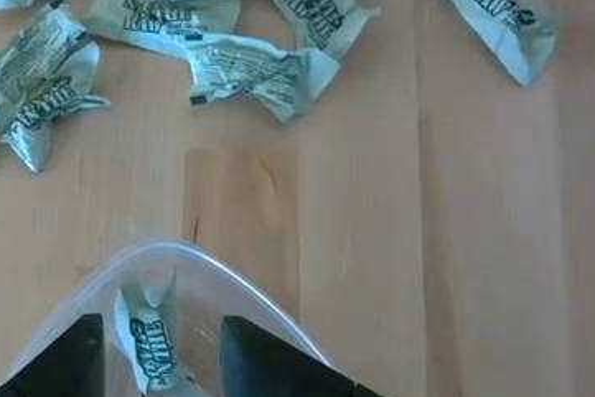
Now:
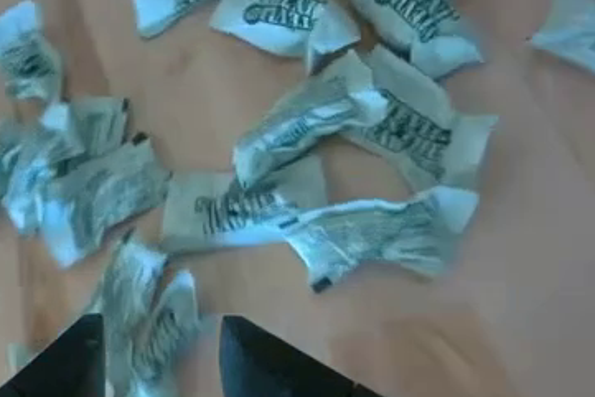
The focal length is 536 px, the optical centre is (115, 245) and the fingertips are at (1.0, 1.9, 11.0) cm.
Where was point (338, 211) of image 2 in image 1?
[235, 43]
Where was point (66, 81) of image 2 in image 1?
out of view
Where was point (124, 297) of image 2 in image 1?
[34, 54]
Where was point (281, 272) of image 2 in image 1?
[171, 81]
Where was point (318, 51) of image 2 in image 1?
out of view
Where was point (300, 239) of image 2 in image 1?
[197, 56]
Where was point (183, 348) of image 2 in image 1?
[67, 109]
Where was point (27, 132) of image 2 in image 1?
out of view
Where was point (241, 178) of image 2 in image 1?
out of view
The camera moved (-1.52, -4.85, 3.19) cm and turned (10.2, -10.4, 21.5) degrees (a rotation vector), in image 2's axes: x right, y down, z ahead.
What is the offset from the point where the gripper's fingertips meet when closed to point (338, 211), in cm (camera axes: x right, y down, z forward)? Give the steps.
Match in image 1: (235, 43)
Lens distortion: small
Without the rotation = (235, 43) rotated by (-10.2, 10.4, -21.5) degrees = (264, 91)
Parallax in y = 91 − 211 = -120 px
Pixels from centre = 91 − 245 = -154 px
Depth = (focal length × move down − pixels from centre × move ahead) / parallax = (536 × (-4.85) − (-154) × 3.19) / (-120) = (-2599.6 − (-491.26)) / (-120) = -2108.34 / (-120) = 17.6 cm
Right of the camera = (x − centre x) × depth / focal length = (338 − 115) × 17.6 / 536 = 7.3 cm
Down from the camera = (y − centre y) × depth / focal length = (211 − 245) × 17.6 / 536 = -1.1 cm
Offset = (right, down, depth) − fingertips = (7.3, -1.1, 17.6) − (1.0, 1.9, 11.0) = (6.3, -3.0, 6.6) cm
Between the fingers? no
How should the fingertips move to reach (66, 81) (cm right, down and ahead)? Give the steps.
Match in image 1: out of view, so can't triangulate
Depth ≈ 24.0 cm
Right of the camera = (x − centre x) × depth / focal length = (66 − 115) × 24.0 / 536 = -2.2 cm
Down from the camera = (y − centre y) × depth / focal length = (81 − 245) × 24.0 / 536 = -7.3 cm
Offset = (right, down, depth) − fingertips = (-2.2, -7.3, 24.0) − (1.0, 1.9, 11.0) = (-3.2, -9.2, 13.0) cm
Between the fingers? no
